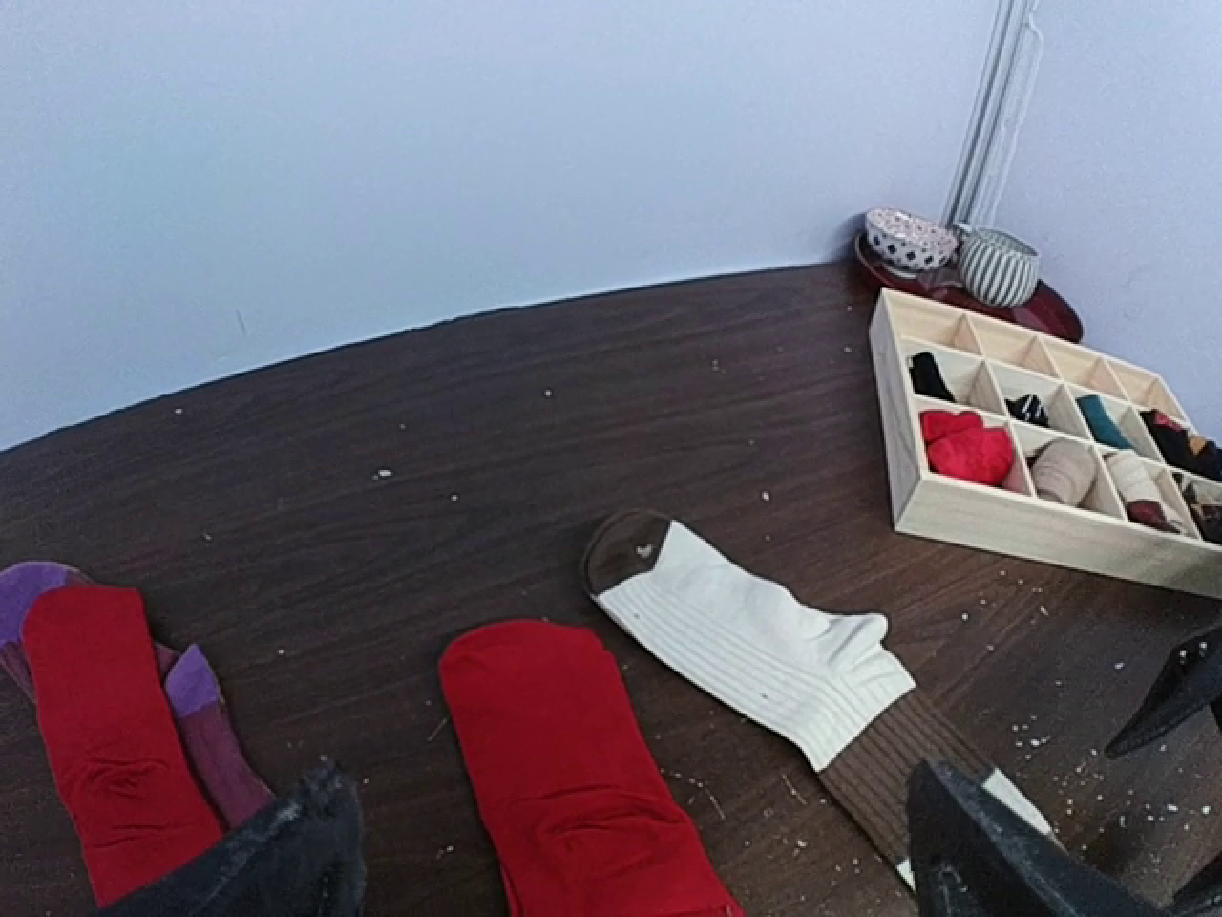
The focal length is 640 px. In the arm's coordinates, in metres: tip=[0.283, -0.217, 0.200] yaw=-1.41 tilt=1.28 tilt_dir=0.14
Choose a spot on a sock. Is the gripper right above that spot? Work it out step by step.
Sock: at (583, 820)
Where the gripper would land: below the image
Gap right in the image ≈ -0.009 m
Gap up in the image ≈ 0.051 m
Image right, in the arm's axes = (cos(yaw), sin(yaw)) = (cos(-1.41), sin(-1.41)) = (0.160, -0.987)
Image up, in the arm's axes = (-sin(yaw), cos(yaw)) = (0.987, 0.160)
Move = gap right · image right + gap up · image up = -0.009 · (0.160, -0.987) + 0.051 · (0.987, 0.160) = (0.049, 0.017) m
New position = tip + move = (0.283, -0.217) + (0.049, 0.017) = (0.332, -0.200) m
Length of the move = √(0.049² + 0.017²) = 0.052 m
Lined up (within 0.02 m)? 0.052 ≥ 0.02, so no
